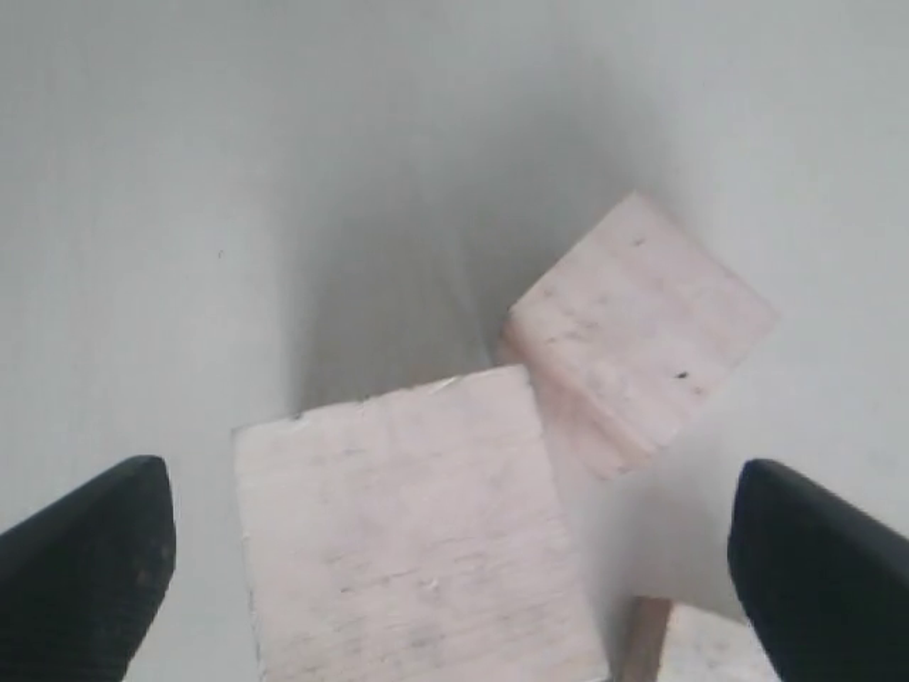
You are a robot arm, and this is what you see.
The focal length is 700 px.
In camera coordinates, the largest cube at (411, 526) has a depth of 7 inches.
